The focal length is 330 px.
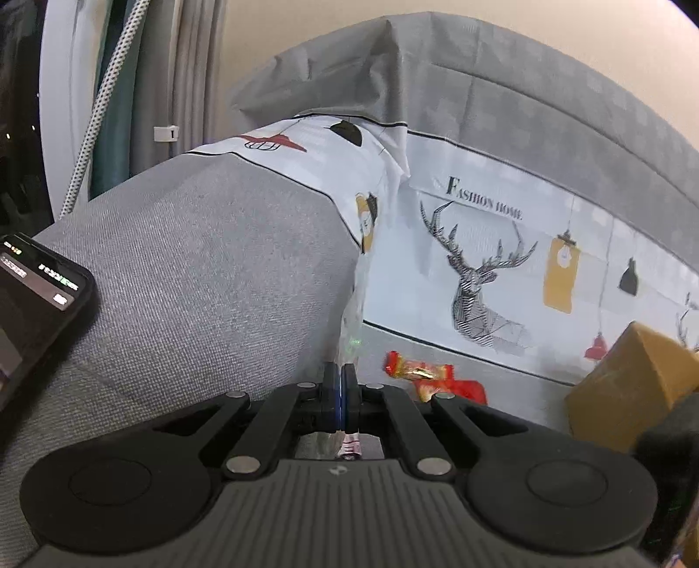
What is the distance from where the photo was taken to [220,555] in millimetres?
34

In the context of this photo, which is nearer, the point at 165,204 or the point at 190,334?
the point at 190,334

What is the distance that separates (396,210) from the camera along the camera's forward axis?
0.448 metres

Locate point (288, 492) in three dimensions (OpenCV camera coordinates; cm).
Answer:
(-1.0, 3.8, 5.2)

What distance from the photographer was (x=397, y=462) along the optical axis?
6.1 cm

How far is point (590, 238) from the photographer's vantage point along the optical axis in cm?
41.5

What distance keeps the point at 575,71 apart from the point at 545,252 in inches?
13.06

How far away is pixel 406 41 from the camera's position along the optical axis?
0.374 m

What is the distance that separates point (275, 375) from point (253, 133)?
26.6cm

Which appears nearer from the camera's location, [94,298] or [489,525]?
[489,525]

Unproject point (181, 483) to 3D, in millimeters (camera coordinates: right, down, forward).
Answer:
(-31, 37, 49)

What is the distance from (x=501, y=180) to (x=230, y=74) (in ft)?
2.151

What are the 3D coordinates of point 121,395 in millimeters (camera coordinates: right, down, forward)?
(-72, 34, 84)

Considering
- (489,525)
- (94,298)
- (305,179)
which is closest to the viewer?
(489,525)

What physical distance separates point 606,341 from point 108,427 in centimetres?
60.1

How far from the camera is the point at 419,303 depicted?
1.284 feet

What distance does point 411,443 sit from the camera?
0.067 m

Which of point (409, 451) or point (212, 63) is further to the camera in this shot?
point (212, 63)

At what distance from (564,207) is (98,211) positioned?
1.872ft

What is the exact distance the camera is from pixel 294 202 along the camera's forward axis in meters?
0.219

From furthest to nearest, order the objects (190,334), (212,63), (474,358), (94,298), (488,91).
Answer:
(212,63), (488,91), (474,358), (190,334), (94,298)

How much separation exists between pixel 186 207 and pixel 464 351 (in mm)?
319

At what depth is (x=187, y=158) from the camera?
0.690 feet
